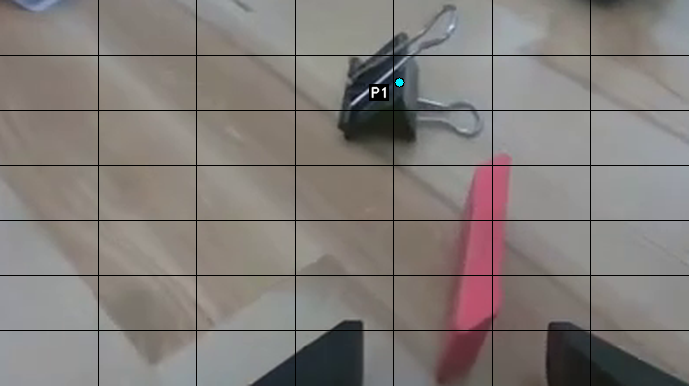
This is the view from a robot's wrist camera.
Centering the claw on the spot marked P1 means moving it 11 millimetres to the left and 43 millimetres up.
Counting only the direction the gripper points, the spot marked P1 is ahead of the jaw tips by 63 millimetres.
